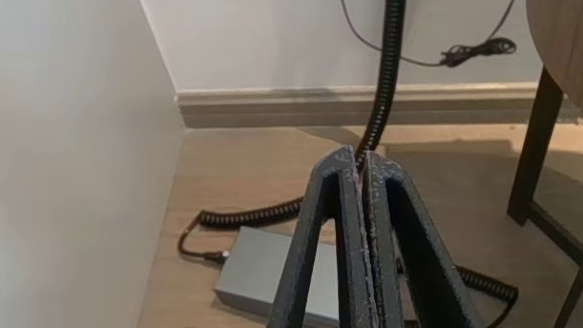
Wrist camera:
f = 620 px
[request] Give me the range from the camera to the spot at pixel column 536, row 326. In inches, please. Number only.
[reply] 33.0
[request] Tell me how far into the scene the spot at pixel column 472, row 139 sits, measured from the camera. In inches, please. Number only.
[reply] 42.3
[request] Which of these two is further from the camera: the spot at pixel column 423, row 98, the spot at pixel column 26, row 64?
[reply] spot at pixel column 423, row 98
[request] Tell me how far into the scene the spot at pixel column 467, row 46 sits, measured from the camera. In inches, please. Number only.
[reply] 36.7
